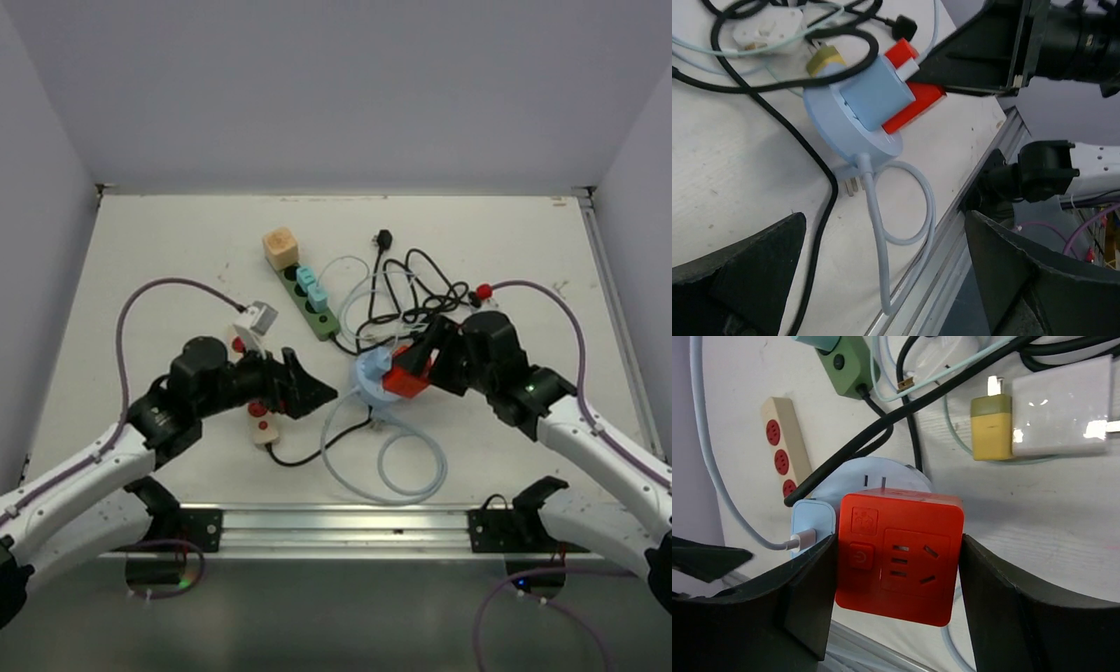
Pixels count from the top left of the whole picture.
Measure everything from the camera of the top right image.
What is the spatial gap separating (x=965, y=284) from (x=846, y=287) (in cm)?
20.4

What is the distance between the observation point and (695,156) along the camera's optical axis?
0.236 m

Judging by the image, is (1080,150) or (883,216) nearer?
(883,216)

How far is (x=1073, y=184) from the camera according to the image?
0.393 metres

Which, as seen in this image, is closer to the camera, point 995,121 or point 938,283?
point 938,283

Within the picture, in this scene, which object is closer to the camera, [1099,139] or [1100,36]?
[1100,36]

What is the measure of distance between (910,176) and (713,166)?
0.243 meters

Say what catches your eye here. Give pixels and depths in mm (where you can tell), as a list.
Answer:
- pale blue plug (875, 94): 208 mm
- round pale blue disc (840, 129): 203 mm
- pale cable (900, 241)
- red cube socket (913, 105)

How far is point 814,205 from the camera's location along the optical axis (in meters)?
0.295

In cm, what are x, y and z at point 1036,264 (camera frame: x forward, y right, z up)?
(7.7, 3.9, -2.7)

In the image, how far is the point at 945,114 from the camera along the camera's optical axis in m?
0.504

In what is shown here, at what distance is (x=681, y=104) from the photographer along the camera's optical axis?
23.9 centimetres

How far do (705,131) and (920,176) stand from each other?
272 millimetres

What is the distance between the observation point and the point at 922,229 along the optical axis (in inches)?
15.38

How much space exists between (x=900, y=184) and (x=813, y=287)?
173 mm

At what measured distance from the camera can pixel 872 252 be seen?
1.074 ft

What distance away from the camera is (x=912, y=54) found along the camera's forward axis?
224 mm

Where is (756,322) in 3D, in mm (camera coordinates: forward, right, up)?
(95, -51, -54)
